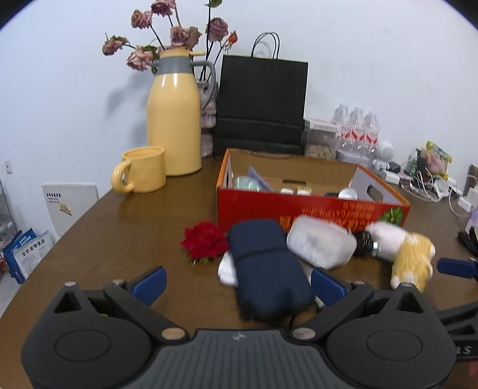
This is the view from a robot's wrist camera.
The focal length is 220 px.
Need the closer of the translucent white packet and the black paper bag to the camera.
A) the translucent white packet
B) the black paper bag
A
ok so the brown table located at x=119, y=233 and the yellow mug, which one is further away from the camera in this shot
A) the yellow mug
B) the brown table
A
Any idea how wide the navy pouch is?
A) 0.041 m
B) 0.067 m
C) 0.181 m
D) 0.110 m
B
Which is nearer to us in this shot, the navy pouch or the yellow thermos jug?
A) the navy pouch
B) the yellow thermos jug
A
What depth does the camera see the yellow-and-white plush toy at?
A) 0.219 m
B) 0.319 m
A
